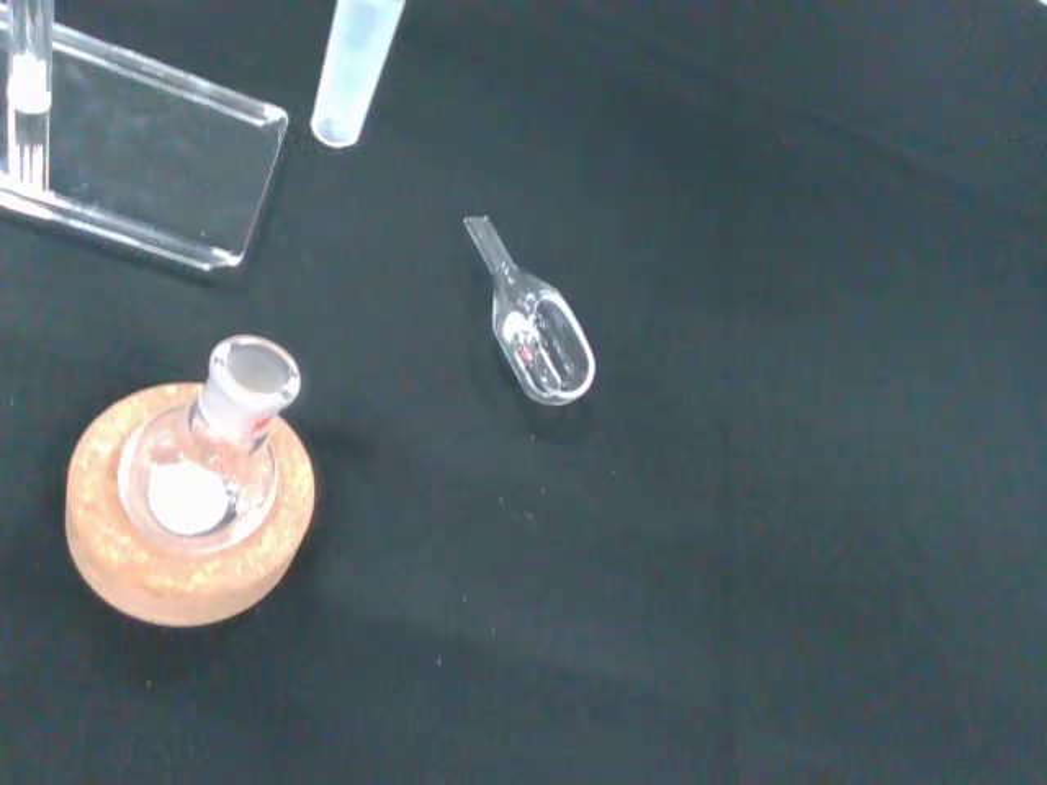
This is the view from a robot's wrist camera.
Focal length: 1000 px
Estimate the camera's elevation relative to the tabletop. It's 351 millimeters up.
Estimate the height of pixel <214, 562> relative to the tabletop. It's 28 millimeters up.
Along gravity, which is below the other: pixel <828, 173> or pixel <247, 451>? It's pixel <828, 173>.
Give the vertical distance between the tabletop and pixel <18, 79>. Its height is 21 millimeters.
